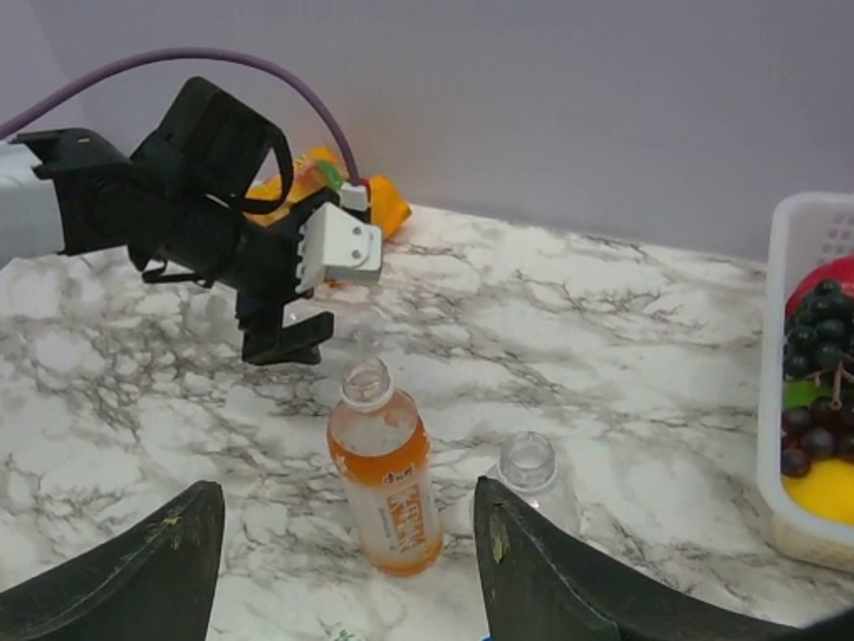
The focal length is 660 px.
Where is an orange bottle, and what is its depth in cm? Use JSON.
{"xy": [378, 440], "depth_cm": 38.1}
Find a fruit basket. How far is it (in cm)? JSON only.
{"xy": [817, 227], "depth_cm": 57.5}
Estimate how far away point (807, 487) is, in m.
0.448
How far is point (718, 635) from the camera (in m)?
0.061
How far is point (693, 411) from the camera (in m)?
0.578
